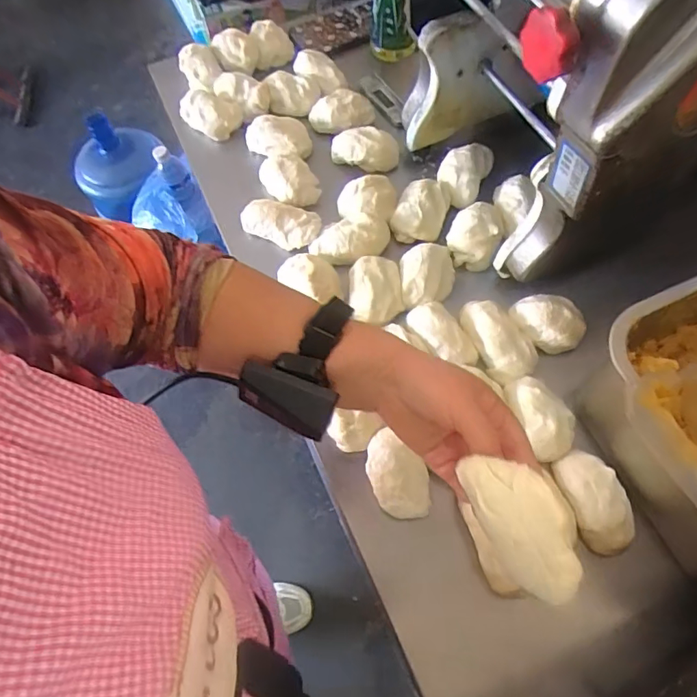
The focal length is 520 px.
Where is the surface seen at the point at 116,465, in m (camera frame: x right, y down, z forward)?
(-0.115, 0.058, 0.257)

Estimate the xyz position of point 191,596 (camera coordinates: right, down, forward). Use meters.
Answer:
(-0.079, 0.124, 0.261)

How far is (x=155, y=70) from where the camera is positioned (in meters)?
0.811

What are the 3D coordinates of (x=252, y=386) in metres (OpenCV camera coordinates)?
(-0.066, 0.026, 0.354)

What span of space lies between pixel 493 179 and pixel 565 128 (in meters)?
0.270

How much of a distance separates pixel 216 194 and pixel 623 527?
29.72 inches

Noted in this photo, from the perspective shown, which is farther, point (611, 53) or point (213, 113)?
point (213, 113)

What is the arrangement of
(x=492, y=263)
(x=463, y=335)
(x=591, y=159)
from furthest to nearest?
(x=492, y=263)
(x=463, y=335)
(x=591, y=159)

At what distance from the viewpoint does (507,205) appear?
0.653m

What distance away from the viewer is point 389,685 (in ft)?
3.689

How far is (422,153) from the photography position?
0.706m

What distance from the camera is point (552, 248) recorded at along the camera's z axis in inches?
21.27

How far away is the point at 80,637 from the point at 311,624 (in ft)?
3.576

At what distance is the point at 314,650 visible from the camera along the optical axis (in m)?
1.151

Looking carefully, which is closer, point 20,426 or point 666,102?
point 20,426

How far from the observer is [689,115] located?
0.397 metres

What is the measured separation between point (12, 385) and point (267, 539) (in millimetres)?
1123

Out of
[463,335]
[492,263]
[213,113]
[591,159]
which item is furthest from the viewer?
[213,113]

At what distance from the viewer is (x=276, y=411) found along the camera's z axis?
0.357 meters

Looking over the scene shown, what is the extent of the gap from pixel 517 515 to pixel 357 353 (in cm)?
15.2

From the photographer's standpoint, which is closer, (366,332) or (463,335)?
(366,332)

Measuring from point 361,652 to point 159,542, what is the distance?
106.6 centimetres

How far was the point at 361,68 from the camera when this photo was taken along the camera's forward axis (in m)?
0.804
